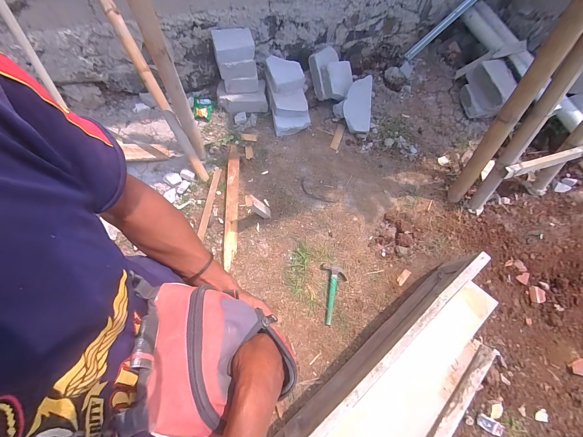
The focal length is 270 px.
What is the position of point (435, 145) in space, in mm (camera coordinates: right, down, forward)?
(960, -484, 1785)

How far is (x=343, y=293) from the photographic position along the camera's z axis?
54.53 inches

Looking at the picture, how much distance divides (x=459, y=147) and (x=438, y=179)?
0.31 m

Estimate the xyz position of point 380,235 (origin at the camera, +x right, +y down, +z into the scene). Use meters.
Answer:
(0.504, 0.097, 1.521)

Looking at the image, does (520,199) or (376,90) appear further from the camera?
(376,90)

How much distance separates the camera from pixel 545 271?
1440 millimetres

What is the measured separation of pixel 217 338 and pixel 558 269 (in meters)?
1.92

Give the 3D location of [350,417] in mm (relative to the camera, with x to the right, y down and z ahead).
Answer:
(265, 897, 1207)

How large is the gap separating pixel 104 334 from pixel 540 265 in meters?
1.95

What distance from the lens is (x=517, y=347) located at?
1313 mm

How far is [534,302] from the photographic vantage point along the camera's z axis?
1.40 meters

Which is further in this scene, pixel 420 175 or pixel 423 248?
pixel 420 175

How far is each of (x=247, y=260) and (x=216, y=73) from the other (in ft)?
4.21

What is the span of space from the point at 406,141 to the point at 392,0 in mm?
874

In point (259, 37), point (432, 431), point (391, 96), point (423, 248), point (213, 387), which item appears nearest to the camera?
point (213, 387)

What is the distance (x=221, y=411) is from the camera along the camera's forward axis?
277mm

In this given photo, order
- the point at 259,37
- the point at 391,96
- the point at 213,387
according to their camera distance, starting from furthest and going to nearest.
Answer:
1. the point at 391,96
2. the point at 259,37
3. the point at 213,387

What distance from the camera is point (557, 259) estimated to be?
1457 mm

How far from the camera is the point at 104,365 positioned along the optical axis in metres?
0.22

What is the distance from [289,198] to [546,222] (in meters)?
1.47

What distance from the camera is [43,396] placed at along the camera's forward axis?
7.02 inches

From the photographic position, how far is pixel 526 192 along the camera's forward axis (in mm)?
1611
